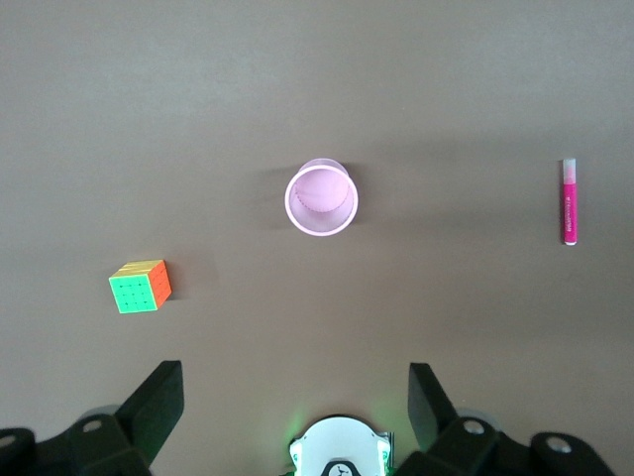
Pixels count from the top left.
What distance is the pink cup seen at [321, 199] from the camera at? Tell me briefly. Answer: I'd estimate 56.9 cm.
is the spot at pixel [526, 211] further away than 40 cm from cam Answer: Yes.
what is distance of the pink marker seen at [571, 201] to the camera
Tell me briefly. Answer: The depth is 56.1 cm.
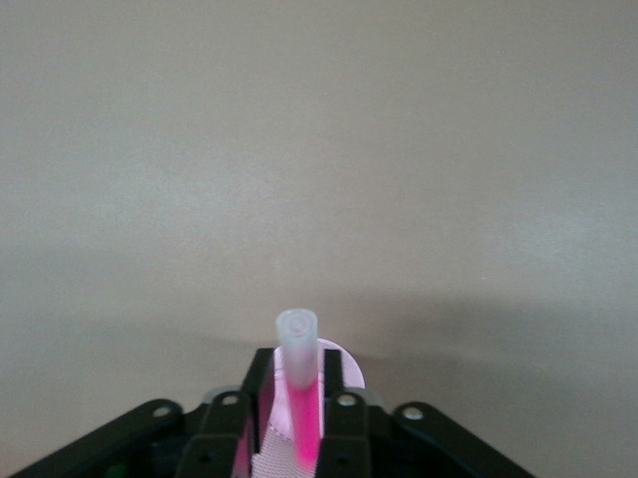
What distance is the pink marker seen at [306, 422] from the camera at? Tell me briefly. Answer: I'd estimate 16.5 cm.
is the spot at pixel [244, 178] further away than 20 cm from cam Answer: Yes.
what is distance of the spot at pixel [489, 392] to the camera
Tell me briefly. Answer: The depth is 28.6 cm.
